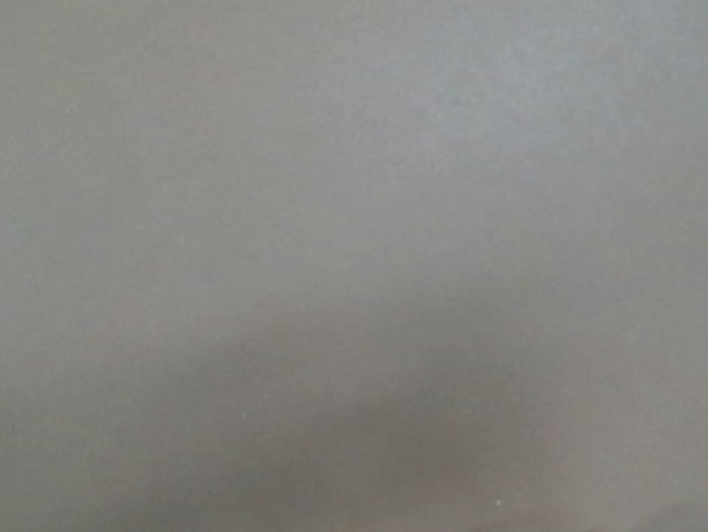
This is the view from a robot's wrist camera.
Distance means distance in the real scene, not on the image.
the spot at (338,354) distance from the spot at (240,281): 8.5 cm
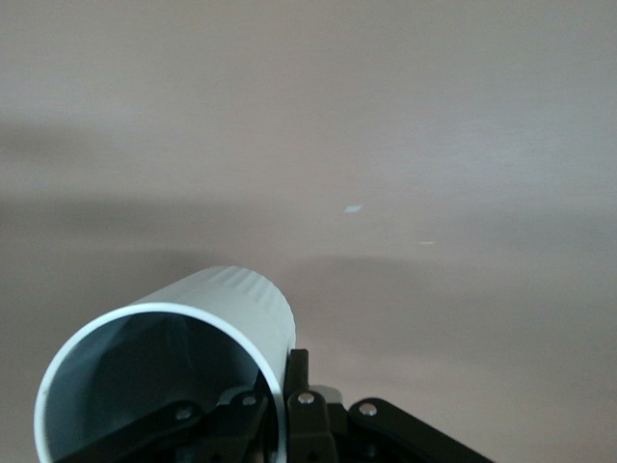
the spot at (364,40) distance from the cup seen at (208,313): 25.0 cm
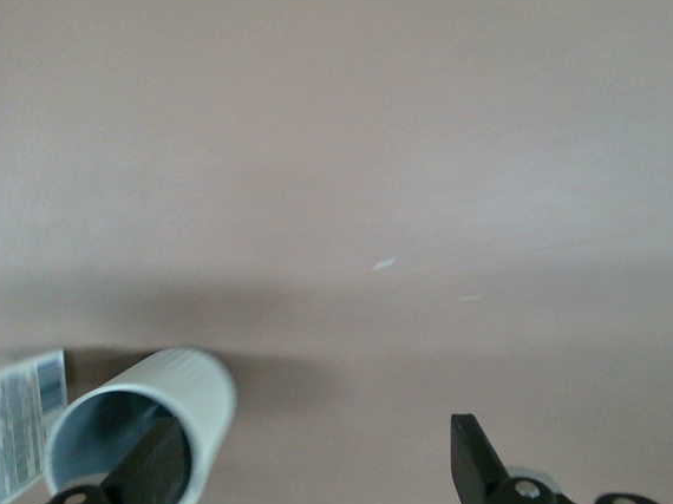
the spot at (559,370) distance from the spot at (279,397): 20.6 cm
